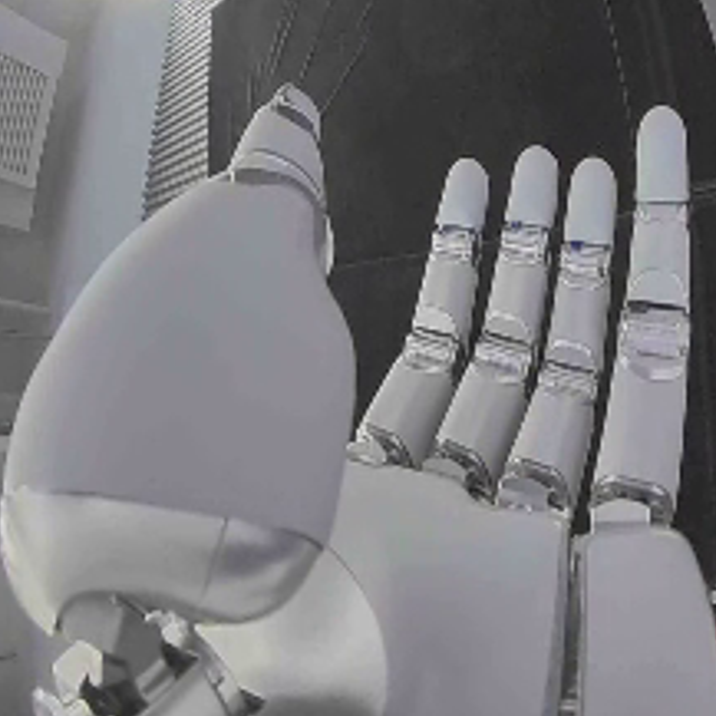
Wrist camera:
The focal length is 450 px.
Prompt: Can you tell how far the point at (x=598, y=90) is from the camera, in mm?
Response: It's 643 mm away.

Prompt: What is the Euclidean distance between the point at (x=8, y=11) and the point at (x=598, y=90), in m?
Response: They're about 2.644 m apart.

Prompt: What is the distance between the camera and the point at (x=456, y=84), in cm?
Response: 79.5 cm.

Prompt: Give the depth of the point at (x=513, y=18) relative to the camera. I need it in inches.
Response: I'd estimate 28.2 in.

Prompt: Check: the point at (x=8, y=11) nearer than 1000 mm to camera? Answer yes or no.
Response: no

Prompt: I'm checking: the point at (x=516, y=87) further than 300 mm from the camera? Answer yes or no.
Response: yes

